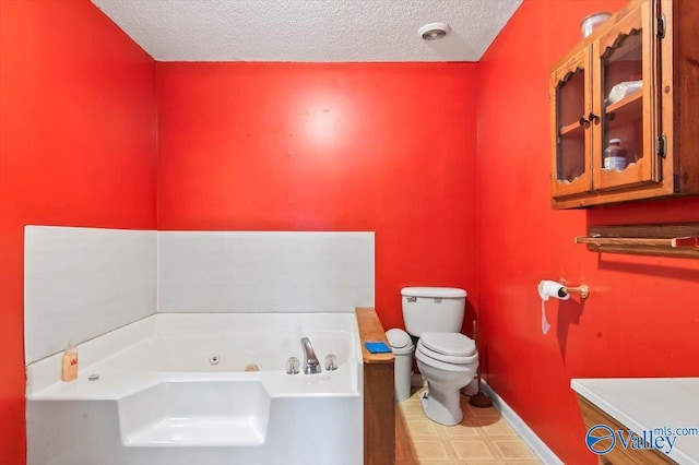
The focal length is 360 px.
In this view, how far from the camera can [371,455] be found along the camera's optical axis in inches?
60.1

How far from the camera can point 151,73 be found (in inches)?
105

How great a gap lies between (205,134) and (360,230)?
1.38m

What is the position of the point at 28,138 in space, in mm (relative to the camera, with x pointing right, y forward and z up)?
(-1417, 1608, 418)

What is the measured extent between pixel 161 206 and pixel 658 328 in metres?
2.91

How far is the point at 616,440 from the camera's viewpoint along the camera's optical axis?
831mm

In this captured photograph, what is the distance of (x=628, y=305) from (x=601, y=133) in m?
0.62

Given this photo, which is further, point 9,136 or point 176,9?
point 176,9

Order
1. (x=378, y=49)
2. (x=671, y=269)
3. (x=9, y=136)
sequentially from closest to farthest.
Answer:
(x=671, y=269), (x=9, y=136), (x=378, y=49)

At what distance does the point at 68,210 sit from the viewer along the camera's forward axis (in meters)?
1.84

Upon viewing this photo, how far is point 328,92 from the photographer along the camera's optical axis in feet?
9.08

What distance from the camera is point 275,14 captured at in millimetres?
2178

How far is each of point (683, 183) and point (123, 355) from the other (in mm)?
2668

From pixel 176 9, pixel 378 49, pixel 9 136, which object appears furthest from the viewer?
pixel 378 49

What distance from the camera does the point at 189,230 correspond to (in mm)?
2730

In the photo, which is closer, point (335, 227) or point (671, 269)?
point (671, 269)

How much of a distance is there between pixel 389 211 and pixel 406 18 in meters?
1.28

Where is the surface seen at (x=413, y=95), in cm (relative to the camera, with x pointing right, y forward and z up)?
(49, 279, 105)

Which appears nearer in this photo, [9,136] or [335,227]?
[9,136]

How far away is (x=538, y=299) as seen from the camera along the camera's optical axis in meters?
1.91

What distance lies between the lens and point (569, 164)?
1414mm

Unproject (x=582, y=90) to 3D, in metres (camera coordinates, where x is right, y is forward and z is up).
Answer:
(0.85, 1.33, 0.52)

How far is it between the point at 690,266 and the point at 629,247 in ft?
0.68
